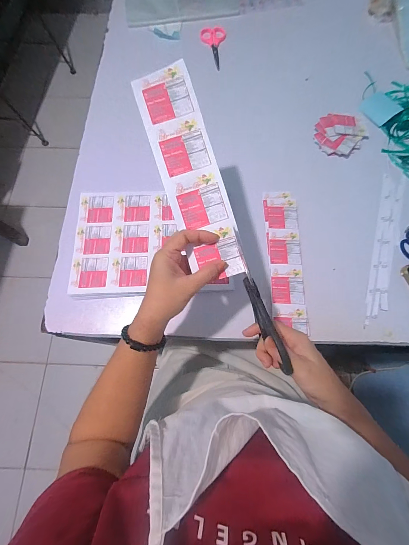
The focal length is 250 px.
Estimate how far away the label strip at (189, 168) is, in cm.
33.5
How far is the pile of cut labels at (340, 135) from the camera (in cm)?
54.9
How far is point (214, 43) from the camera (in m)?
0.64
